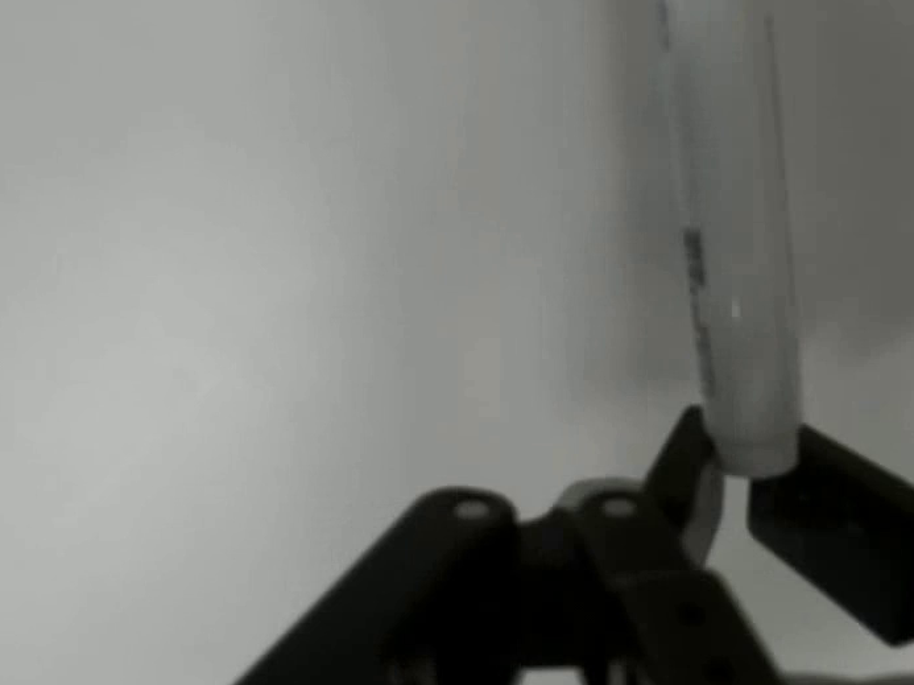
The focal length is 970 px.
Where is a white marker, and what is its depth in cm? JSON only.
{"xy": [724, 93], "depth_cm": 13.6}
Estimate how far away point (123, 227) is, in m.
0.179
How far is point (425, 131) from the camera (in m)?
0.168
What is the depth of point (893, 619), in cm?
14.7
